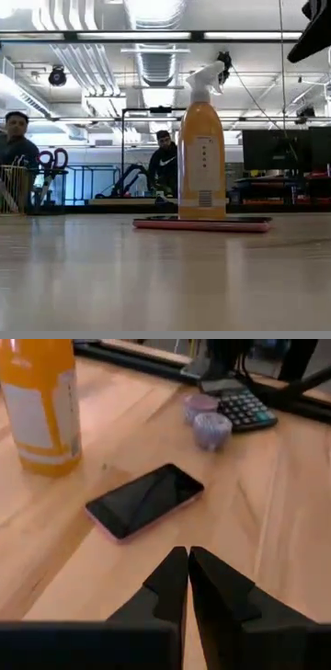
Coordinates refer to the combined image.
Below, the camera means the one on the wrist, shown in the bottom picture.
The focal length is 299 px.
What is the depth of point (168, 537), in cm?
36.8
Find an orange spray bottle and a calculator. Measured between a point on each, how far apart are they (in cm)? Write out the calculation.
Orange spray bottle: pixel (40, 403), depth ≈ 34.2 cm
Calculator: pixel (246, 407), depth ≈ 62.9 cm
Offset in the image plane ≈ 33.3 cm
Depth offset = 62.9 - 34.2 = 28.7 cm
Distance = sqrt(offset in the image plane^2 + depth offset^2) = sqrt(33.3^2 + 28.7^2) = 44.0 cm
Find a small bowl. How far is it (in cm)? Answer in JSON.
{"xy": [210, 426], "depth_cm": 49.4}
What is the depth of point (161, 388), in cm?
69.9
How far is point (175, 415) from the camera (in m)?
0.607
